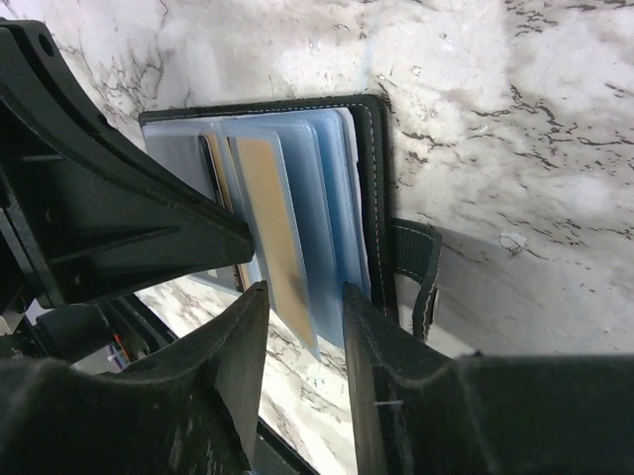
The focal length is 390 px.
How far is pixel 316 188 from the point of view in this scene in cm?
13.7

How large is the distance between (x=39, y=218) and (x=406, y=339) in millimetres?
136

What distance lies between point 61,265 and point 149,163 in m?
0.053

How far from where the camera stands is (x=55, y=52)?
14.7 centimetres

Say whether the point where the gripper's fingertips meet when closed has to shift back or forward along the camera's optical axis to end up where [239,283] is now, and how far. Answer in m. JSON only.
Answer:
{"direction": "forward", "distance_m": 0.064}

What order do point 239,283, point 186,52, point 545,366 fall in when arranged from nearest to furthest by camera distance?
point 545,366
point 186,52
point 239,283

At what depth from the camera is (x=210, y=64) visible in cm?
17.0

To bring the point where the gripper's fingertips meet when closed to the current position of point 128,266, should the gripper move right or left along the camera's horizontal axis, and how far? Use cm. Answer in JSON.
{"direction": "left", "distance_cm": 7.8}

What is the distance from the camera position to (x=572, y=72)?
8.9cm

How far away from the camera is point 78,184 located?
0.144m

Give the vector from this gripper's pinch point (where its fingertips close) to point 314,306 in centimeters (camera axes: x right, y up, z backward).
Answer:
(0.4, -0.8, -1.3)

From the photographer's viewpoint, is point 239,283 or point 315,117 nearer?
point 315,117

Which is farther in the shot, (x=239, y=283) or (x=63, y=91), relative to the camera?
(x=239, y=283)

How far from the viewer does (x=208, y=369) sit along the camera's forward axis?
0.072 metres

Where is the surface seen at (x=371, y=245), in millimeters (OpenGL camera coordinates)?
(19, -2, -140)

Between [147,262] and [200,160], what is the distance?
53mm

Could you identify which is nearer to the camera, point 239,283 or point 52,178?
point 52,178

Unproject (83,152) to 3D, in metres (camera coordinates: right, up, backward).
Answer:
(-0.082, 0.030, -0.134)

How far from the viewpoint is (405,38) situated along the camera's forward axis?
11.1 centimetres

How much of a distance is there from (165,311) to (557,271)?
0.300m

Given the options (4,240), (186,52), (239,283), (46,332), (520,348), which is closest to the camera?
(520,348)

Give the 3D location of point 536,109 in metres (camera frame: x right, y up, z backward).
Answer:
(0.054, 0.033, -0.097)

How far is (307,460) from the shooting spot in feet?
0.856

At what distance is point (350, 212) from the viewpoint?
135 mm

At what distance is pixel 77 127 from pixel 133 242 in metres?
0.049

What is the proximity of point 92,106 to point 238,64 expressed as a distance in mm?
62

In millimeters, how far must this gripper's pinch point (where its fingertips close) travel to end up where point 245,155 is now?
59
